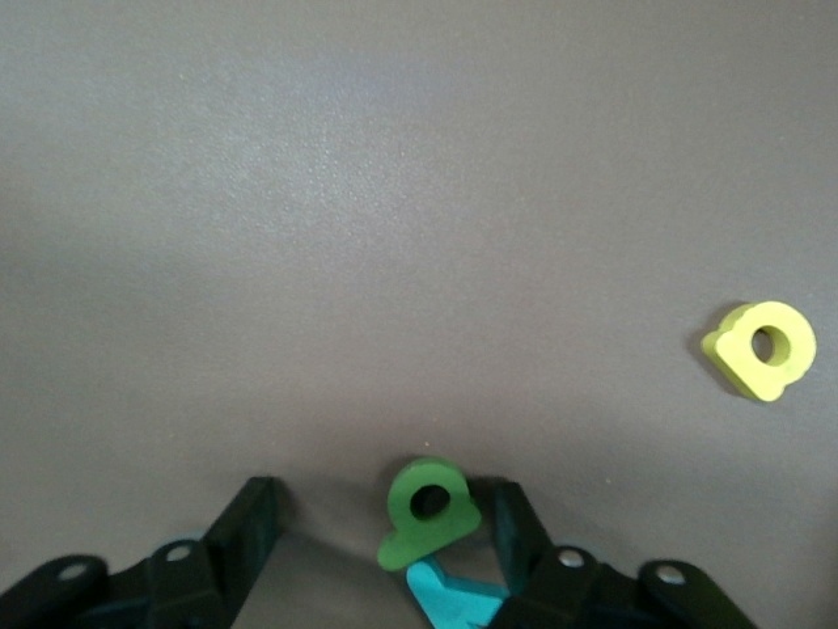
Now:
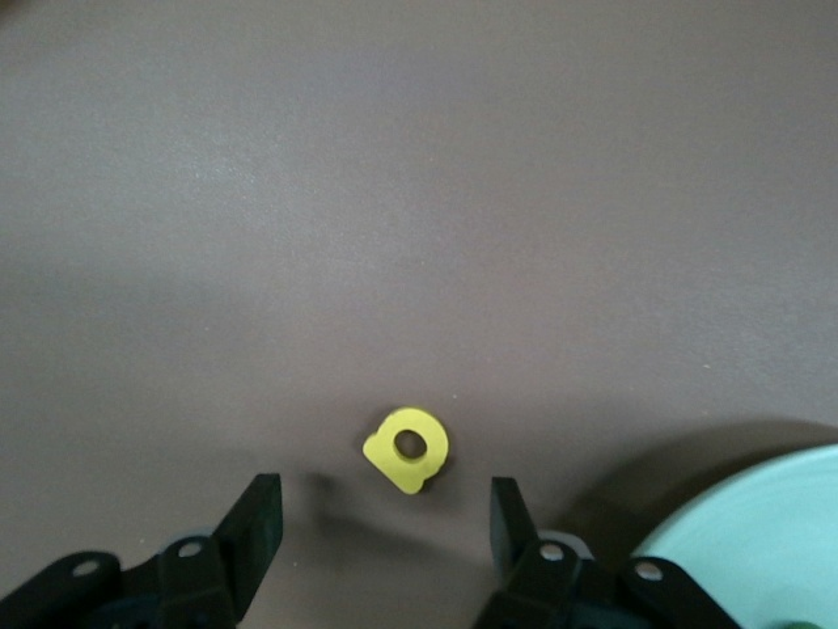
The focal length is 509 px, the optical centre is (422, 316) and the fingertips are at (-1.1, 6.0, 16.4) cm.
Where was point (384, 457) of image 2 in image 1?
[741, 359]
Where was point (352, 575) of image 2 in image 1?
[687, 502]
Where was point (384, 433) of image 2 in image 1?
[740, 330]
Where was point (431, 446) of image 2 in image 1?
[796, 345]
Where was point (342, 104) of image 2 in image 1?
out of view
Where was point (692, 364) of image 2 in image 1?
out of view
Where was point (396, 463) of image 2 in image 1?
[754, 365]
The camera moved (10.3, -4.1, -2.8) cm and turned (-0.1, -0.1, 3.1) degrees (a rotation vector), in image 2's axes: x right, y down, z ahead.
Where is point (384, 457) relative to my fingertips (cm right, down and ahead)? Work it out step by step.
Match in image 1: (741, 359)
Lens distortion: small
With the camera's turn undone = (741, 359) rotated by (0.1, 0.1, -3.1) degrees = (744, 341)
Disparity in x = 744 - 384 = 360 px
Pixels from centre = 744 - 422 = 322 px
Depth = (focal length * move right - pixels from centre * move ahead) / disparity = (509 * 10.3 - 322 * (-2.8)) / 360 = (5242.7 - (-901.6)) / 360 = 6144.3 / 360 = 17.1 cm
Right of the camera = (x - centre x) * depth / focal length = (384 - 422) * 17.1 / 509 = -1.3 cm
Down from the camera = (y - centre y) * depth / focal length = (457 - 316) * 17.1 / 509 = 4.7 cm
From the fingertips = (right, down, depth) - fingertips = (-1.3, 4.7, 17.1) - (-1.1, 6.0, 16.4) = (-0.2, -1.3, 0.7) cm
Is that point where the fingertips would close? maybe
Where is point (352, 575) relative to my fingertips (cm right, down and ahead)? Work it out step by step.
Match in image 1: (687, 502)
Lens distortion: small
With the camera's turn undone = (687, 502) rotated by (0.1, 0.1, -3.1) degrees = (698, 487)
Disparity in x = 698 - 352 = 346 px
Pixels from centre = 698 - 422 = 276 px
Depth = (focal length * move right - pixels from centre * move ahead) / disparity = (509 * 10.3 - 276 * (-2.8)) / 346 = (5242.7 - (-772.8)) / 346 = 6015.5 / 346 = 17.4 cm
Right of the camera = (x - centre x) * depth / focal length = (352 - 422) * 17.4 / 509 = -2.4 cm
Down from the camera = (y - centre y) * depth / focal length = (575 - 316) * 17.4 / 509 = 8.9 cm
From the fingertips = (right, down, depth) - fingertips = (-2.4, 8.9, 17.4) - (-1.1, 6.0, 16.4) = (-1.3, 2.9, 1.0) cm
Is that point where the fingertips would close? no
